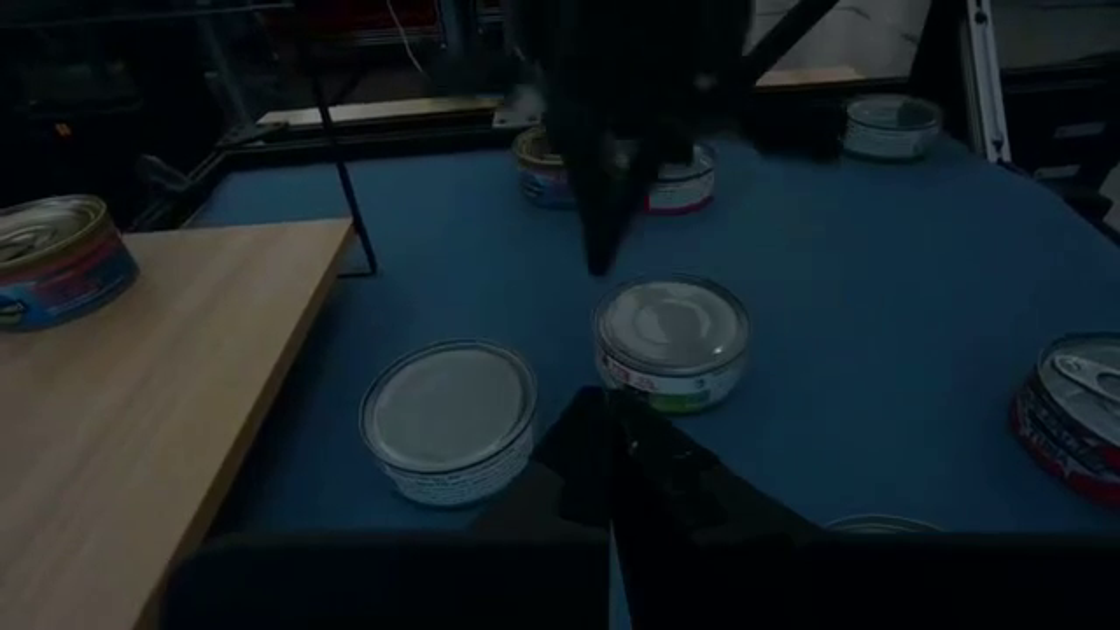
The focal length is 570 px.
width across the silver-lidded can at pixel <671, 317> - 8 cm
